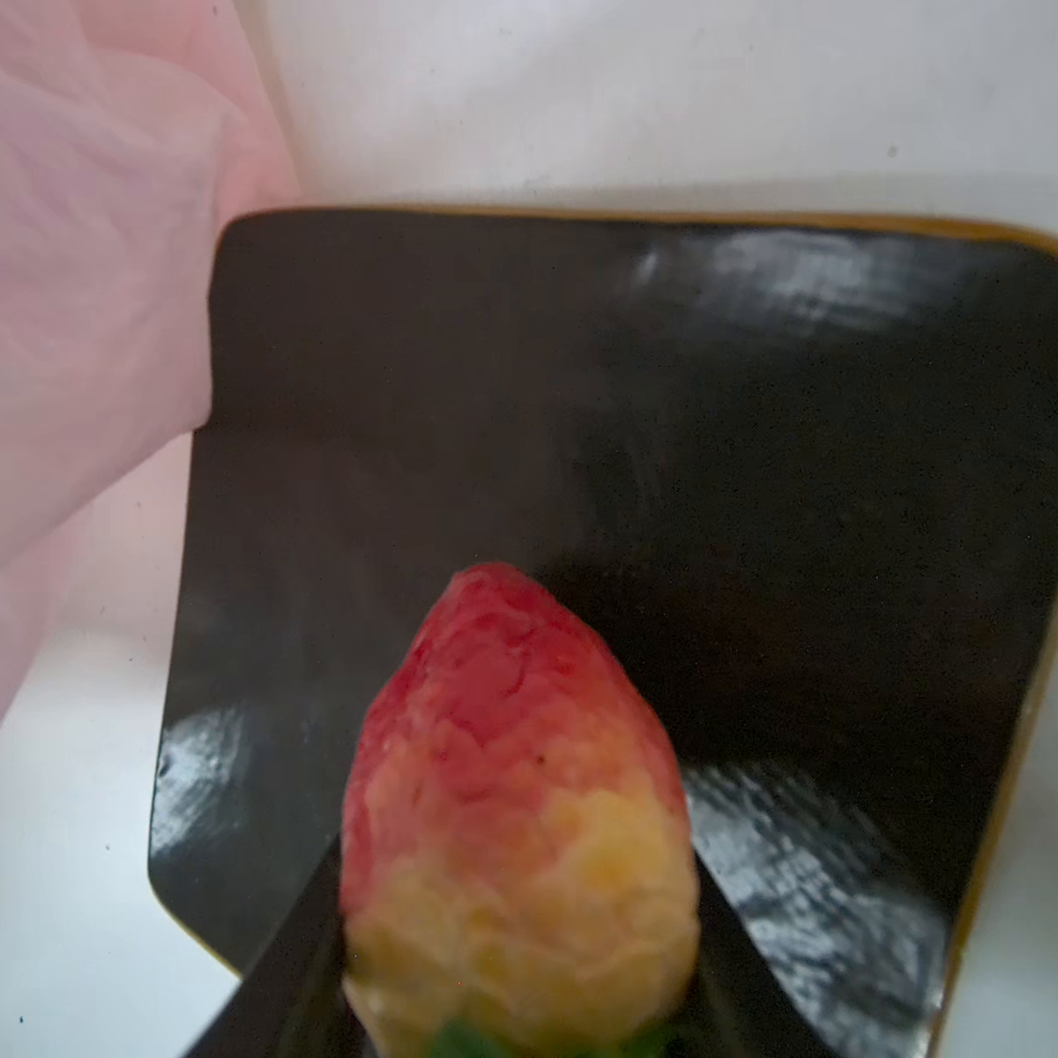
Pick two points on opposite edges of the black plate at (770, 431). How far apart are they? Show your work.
True size ≈ 19.9 cm
Opposite edges: (186, 538), (1039, 659)
Size in pixels = √((1039 - 186)² + (659 - 538)²) = 862 px
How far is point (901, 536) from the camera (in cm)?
9.7
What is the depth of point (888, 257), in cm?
9.3
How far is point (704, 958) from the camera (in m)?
0.066
